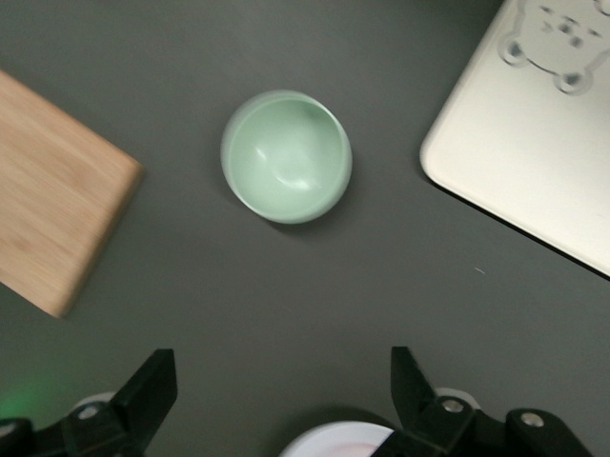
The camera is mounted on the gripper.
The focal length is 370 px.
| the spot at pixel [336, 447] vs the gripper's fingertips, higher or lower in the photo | Lower |
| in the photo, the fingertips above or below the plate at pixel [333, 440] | Above |
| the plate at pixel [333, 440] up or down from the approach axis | Down |
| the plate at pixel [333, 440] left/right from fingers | Right 4.1 centimeters |
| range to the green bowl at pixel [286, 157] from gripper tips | 32.3 centimeters |
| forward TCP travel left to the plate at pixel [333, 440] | 26.8 centimeters |
